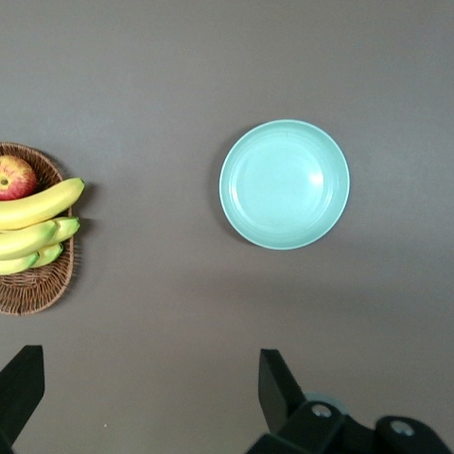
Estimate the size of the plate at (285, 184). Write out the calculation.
Physical size ≈ 20.1 cm
Edge pixels: (285, 119), (285, 250)
Apparent size = 250 − 119 = 131 px
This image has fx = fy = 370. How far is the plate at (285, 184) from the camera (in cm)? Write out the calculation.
Distance = focal length × physical size ÷ apparent size = 370 × 20.1 ÷ 131 = 56.8 cm
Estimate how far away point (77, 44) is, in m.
0.57
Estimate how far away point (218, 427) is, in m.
0.65
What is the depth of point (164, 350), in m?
0.64
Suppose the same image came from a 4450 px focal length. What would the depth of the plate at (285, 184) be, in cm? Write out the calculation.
Distance = focal length × physical size ÷ apparent size = 4450 × 20.1 ÷ 131 = 682.8 cm
